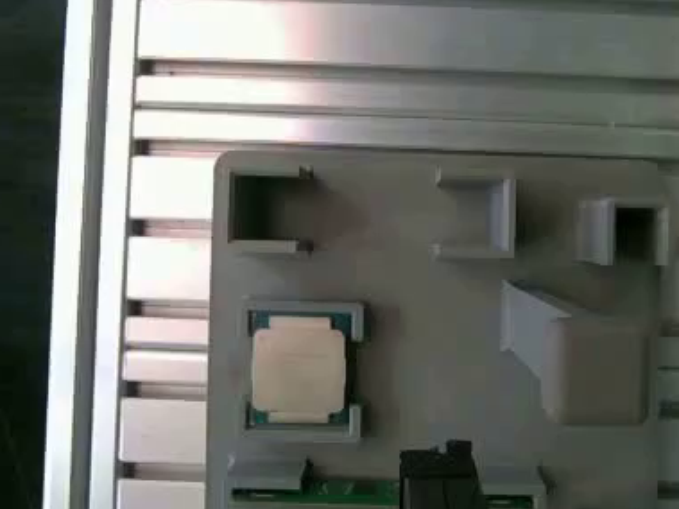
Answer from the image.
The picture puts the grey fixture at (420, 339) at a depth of 34.5 centimetres.
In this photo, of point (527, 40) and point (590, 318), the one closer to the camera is point (590, 318).
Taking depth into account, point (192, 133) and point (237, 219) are 6.7 centimetres apart.
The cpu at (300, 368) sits 33.4 centimetres from the camera.
